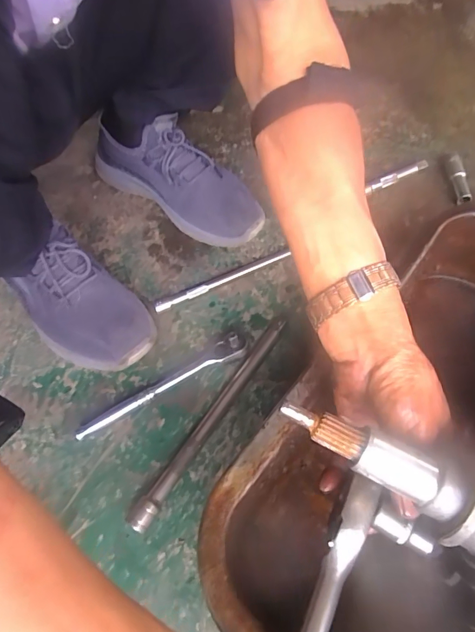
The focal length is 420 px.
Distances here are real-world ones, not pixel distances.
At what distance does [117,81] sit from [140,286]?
222 millimetres

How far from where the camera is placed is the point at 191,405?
43.8cm

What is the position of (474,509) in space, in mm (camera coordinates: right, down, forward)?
(122, 100, 218)

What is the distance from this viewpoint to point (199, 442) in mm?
405

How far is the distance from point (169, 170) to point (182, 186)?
0.075 feet

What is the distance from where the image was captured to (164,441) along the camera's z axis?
0.420m

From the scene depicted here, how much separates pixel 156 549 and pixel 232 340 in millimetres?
204

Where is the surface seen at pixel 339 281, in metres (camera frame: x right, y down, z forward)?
(0.069, -0.024, 0.288)

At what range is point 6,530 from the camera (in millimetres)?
200

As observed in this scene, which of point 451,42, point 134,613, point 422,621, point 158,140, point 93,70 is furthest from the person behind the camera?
point 451,42

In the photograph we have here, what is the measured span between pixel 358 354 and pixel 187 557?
0.237 m

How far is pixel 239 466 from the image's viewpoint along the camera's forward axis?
1.008ft

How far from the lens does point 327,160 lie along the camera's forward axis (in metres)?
0.286

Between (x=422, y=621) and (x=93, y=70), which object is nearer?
(x=422, y=621)

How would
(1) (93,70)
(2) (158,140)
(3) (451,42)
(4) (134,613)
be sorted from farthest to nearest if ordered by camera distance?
(3) (451,42)
(2) (158,140)
(1) (93,70)
(4) (134,613)

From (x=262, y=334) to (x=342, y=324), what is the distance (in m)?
0.183

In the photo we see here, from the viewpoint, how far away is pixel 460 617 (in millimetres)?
240

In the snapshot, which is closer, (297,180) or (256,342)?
(297,180)

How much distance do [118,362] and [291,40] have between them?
31.9 centimetres

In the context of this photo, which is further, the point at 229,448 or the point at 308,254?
the point at 229,448

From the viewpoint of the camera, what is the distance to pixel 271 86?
11.80 inches

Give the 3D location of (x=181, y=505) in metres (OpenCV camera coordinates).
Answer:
(-0.051, 0.175, 0.389)

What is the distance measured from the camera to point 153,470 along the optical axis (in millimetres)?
407
